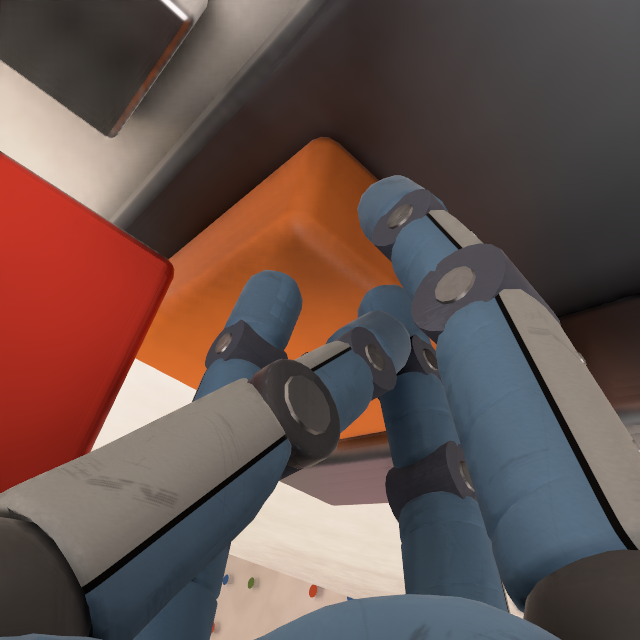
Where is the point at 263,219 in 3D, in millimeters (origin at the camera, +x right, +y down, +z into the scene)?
(-20, -35, 180)

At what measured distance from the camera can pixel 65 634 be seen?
4.4cm

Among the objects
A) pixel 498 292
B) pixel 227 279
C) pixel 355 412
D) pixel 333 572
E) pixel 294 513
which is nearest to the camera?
pixel 498 292

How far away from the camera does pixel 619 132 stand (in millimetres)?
165

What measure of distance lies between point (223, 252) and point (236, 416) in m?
0.13

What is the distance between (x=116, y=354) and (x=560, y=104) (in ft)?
0.49

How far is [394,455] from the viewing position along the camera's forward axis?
0.417 feet

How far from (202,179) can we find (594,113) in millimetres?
150

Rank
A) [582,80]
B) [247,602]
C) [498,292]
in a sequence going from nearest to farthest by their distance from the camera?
[498,292], [582,80], [247,602]

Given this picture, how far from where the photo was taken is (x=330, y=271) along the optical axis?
176mm

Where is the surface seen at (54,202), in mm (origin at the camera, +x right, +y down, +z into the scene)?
(-65, -29, 126)

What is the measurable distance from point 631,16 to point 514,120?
0.132 feet

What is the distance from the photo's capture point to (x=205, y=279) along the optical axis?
20.3cm

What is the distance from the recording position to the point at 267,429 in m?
0.07

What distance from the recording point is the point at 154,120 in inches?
9.51

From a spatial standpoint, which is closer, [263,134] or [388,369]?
[388,369]

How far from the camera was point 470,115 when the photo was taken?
0.17m

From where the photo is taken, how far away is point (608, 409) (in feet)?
0.19

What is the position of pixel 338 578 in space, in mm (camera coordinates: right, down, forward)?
(50, 702, 1405)

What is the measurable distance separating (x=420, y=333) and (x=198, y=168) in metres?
0.13

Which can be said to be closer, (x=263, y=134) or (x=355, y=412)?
(x=355, y=412)

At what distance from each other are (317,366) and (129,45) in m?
0.16

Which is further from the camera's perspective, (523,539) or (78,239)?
(78,239)
